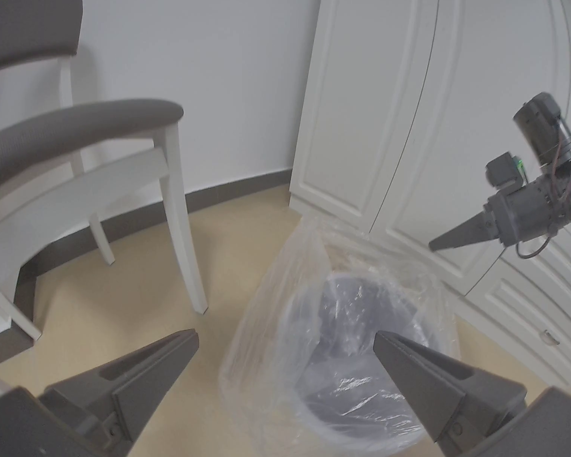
> Looking at this photo, what's the depth of point (142, 259)? Give it in m. A rough figure will do. Format: JSON
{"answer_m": 0.53}
> Could you work out the distance between point (142, 259) and point (156, 214)? Give it in m. A rough figure will do. Format: JSON
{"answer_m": 0.20}
> Assess if point (217, 376) is at a larger distance from the camera than point (201, 71). Format: JSON
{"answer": false}
> Depth reading at point (154, 219)? Give it in m. A rough figure will do. Format: JSON
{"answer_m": 0.66}
